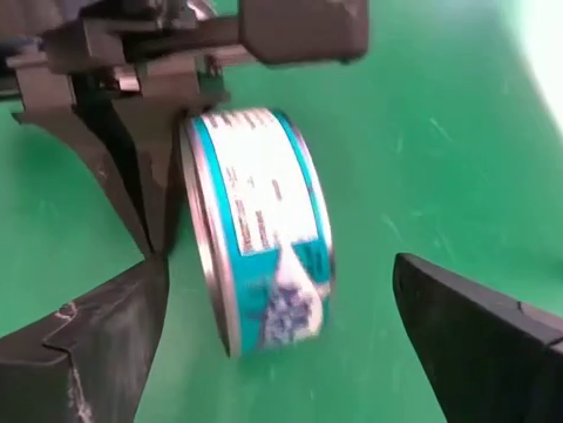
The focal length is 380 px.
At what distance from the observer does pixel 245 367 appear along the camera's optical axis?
0.506 ft

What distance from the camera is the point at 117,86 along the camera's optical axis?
132 millimetres

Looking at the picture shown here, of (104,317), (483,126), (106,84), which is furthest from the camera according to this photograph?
(483,126)

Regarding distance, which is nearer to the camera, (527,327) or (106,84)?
(527,327)

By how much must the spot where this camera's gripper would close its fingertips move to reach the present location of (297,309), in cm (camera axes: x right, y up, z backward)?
(0.2, -1.3, -0.8)

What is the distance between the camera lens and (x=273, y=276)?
0.366 ft

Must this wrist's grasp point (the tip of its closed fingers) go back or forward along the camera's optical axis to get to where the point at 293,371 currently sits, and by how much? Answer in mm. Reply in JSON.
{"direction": "forward", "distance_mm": 46}

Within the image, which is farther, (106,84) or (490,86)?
(490,86)

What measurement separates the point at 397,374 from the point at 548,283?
8.9 cm

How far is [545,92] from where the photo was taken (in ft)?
0.824

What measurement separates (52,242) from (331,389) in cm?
13.9

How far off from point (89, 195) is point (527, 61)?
287 millimetres

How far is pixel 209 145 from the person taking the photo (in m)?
0.114

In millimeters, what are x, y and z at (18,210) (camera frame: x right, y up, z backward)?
(-127, 0, -174)

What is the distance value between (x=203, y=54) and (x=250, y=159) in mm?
48

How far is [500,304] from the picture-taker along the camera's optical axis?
0.256ft

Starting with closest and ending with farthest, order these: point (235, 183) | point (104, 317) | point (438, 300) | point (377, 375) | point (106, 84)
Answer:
point (104, 317), point (438, 300), point (235, 183), point (106, 84), point (377, 375)

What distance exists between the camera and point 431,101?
0.237 metres

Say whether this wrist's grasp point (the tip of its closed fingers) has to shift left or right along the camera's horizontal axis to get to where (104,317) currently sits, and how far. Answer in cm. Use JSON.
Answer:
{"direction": "left", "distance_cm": 3.4}

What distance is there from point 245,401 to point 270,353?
21mm

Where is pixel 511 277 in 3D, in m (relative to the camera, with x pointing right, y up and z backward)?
(0.108, -0.031, -0.186)

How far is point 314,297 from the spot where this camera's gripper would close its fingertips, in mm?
15

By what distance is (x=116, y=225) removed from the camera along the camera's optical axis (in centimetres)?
17.6

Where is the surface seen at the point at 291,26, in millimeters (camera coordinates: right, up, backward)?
(3, 53, -110)

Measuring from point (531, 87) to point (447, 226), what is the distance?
12.9cm

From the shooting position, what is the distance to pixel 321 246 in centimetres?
11.6
